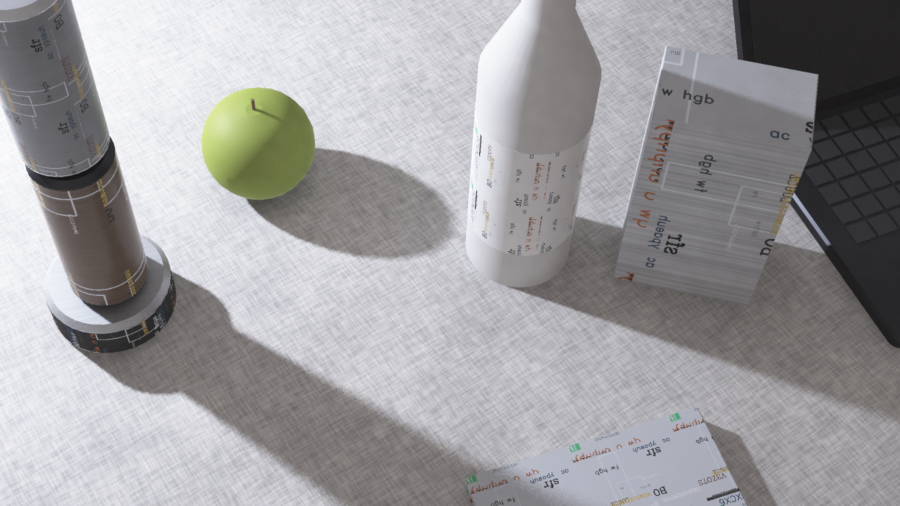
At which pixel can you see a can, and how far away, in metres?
(94, 230), 0.794 metres

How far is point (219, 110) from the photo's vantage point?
3.028 feet

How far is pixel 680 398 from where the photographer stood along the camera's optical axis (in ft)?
2.886

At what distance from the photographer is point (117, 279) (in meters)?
0.842

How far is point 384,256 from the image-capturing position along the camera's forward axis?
93.9 cm

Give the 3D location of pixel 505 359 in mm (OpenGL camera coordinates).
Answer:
(38, -73, -893)

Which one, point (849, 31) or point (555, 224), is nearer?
point (555, 224)

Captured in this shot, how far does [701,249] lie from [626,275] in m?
0.066

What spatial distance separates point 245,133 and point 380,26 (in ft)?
0.696

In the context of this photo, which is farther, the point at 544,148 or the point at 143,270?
the point at 143,270

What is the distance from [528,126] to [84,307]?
32.3 centimetres

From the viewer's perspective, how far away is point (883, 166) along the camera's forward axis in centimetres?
98.5

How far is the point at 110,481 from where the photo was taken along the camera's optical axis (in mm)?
832

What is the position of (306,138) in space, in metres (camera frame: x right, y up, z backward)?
(-0.103, 0.082, -0.928)

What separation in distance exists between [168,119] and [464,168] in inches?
9.22

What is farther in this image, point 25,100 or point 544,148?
point 544,148

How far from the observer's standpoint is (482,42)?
1064mm

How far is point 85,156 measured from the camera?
2.456 feet
